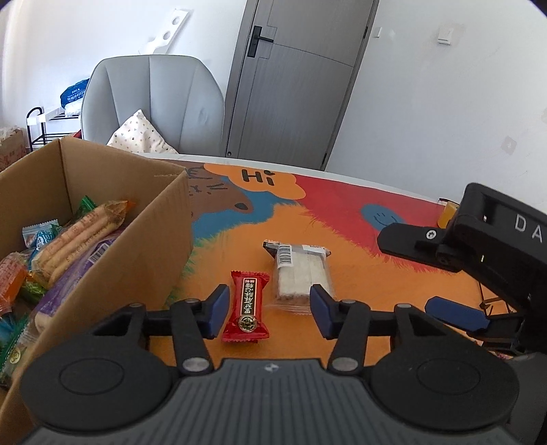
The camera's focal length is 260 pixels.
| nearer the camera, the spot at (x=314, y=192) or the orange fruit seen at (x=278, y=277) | Not in view |
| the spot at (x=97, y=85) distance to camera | 503 millimetres |
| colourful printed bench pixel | (x=342, y=219) |
